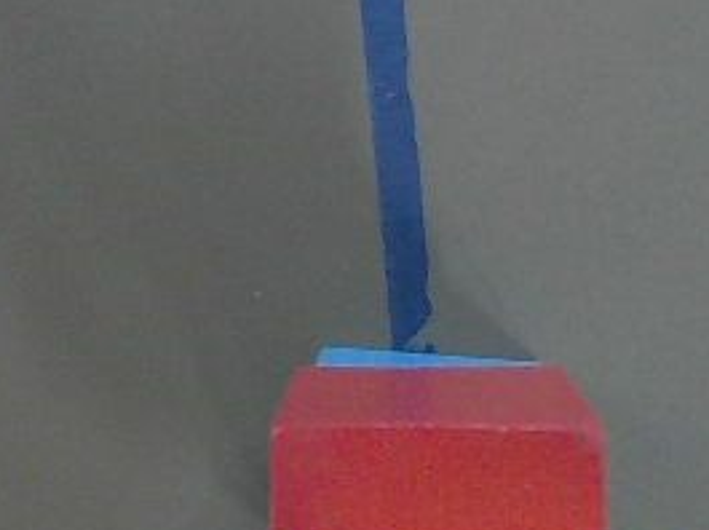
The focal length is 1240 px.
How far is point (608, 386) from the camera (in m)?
0.28
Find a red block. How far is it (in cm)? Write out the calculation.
Position in the image: (386, 453)
Endpoints: (274, 515), (605, 515)
Size in the image = 605 − 274 = 331 px
Actual size ≈ 4.9 cm
Distance from the camera = focal length × actual size / size in the image = 1240 × 4.9 / 331 = 18.4 cm
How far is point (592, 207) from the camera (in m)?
0.28
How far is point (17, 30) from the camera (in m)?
0.28
